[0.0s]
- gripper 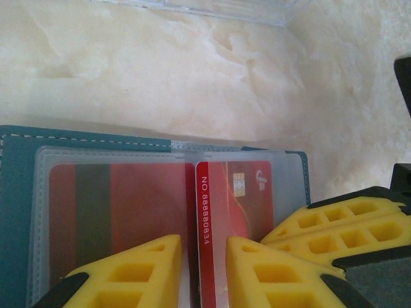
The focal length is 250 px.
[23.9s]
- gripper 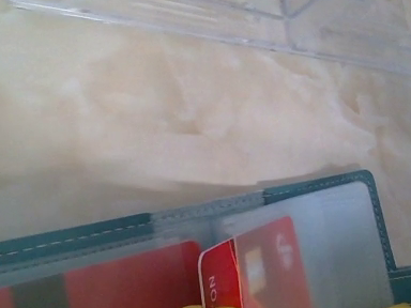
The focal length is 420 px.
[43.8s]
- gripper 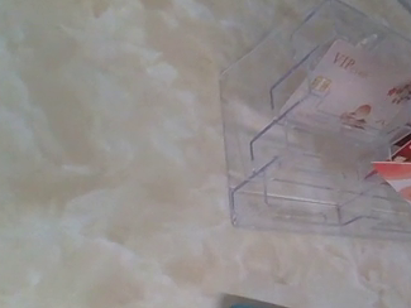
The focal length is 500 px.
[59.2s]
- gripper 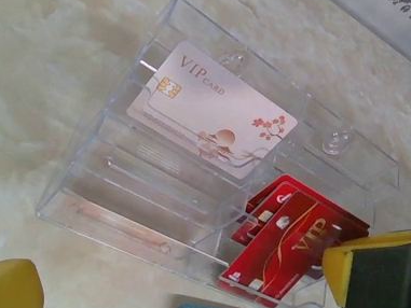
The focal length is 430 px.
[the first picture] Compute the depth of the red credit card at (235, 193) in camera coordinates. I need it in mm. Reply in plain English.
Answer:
The red credit card at (235, 193) sits 113 millimetres from the camera.
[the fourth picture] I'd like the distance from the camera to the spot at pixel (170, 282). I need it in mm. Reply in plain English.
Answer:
The spot at pixel (170, 282) has a depth from the camera of 272 millimetres.
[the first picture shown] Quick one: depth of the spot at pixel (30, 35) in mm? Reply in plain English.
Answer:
Relative to the camera, the spot at pixel (30, 35) sits at a depth of 83 millimetres.
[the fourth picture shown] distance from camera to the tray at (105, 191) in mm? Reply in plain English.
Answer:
The tray at (105, 191) lies at roughly 268 millimetres from the camera.
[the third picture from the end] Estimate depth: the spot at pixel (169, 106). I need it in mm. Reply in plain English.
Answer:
The z-distance from the camera to the spot at pixel (169, 106) is 125 millimetres.
